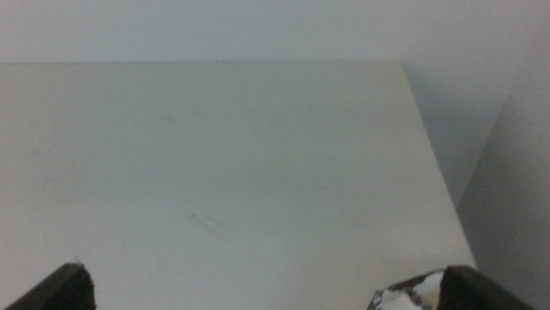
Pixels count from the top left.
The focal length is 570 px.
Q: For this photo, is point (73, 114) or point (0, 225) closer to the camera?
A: point (0, 225)
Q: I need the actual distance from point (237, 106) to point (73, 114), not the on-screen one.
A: about 17.4 cm
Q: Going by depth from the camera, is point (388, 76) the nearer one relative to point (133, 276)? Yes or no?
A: no
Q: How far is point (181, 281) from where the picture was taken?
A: about 45.8 cm
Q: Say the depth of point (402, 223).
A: about 51.5 cm
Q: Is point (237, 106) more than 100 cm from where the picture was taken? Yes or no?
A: no
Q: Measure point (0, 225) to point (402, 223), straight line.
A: about 35.3 cm
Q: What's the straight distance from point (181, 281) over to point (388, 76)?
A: about 35.3 cm
